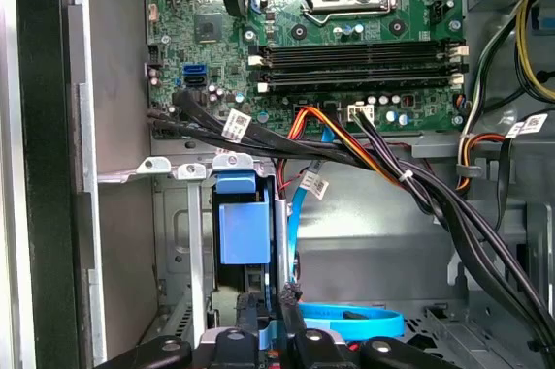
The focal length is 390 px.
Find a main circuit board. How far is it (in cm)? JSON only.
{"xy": [191, 29], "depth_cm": 30.4}
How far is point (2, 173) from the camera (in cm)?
33.5
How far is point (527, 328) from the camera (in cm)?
19.1
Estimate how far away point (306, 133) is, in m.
0.292
